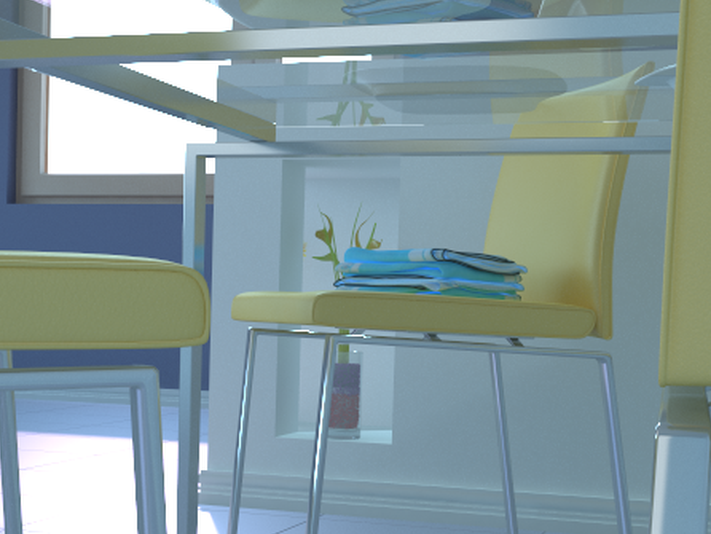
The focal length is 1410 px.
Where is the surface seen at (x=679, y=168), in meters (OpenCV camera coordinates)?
(0.14, -0.04, 0.61)

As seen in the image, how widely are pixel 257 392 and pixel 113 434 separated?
4.68 ft

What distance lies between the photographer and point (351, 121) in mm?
1673

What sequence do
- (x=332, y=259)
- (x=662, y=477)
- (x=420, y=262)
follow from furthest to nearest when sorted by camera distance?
(x=332, y=259)
(x=420, y=262)
(x=662, y=477)

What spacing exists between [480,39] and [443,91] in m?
0.47

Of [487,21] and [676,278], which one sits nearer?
[676,278]

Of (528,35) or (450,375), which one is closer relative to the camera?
(528,35)

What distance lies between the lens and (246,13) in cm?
108

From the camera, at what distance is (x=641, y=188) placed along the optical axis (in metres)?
2.33

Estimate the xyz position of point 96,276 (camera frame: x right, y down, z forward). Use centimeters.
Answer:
(-12, 0, 66)

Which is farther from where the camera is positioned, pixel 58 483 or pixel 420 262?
pixel 58 483

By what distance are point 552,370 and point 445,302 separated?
2.17 feet

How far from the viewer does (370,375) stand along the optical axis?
9.26ft

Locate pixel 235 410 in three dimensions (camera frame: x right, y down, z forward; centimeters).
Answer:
(-22, 26, 252)

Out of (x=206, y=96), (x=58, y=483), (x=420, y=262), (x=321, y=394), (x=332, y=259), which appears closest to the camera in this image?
(x=206, y=96)

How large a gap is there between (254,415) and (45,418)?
6.39 feet

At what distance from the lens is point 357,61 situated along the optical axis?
1.27m

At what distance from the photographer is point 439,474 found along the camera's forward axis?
2409mm

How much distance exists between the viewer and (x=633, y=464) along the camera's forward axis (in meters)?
2.31

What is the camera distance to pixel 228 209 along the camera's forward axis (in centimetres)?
254

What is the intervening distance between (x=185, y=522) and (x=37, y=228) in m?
3.60

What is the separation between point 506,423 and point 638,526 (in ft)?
1.07

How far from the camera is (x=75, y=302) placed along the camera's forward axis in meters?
0.65
